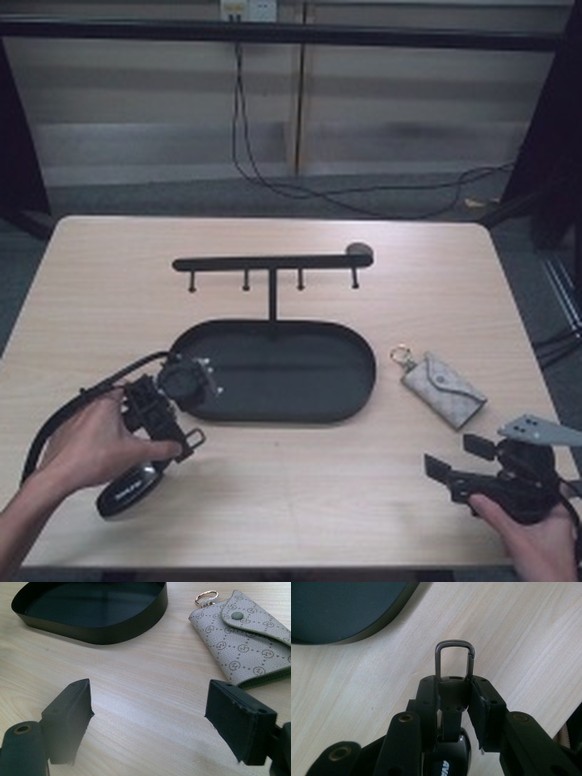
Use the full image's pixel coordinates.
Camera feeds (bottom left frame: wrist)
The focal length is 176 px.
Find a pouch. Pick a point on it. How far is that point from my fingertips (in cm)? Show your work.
Where the fingertips would meet: pixel (146, 689), depth ≈ 11.2 cm
Pouch: pixel (250, 639), depth ≈ 15.4 cm
Ahead = object depth - fingertip depth = 15.4 - 11.2 = 4.2 cm
Right of the fingertips ≈ 9.5 cm
Down from the fingertips ≈ -4.2 cm
Straight-line distance = √(ahead² + right² + down²) = √(4.2² + 9.5² + (-4.2)²) = 11.2 cm
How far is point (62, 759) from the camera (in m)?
0.071
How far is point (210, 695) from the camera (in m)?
0.094
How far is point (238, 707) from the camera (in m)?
0.072
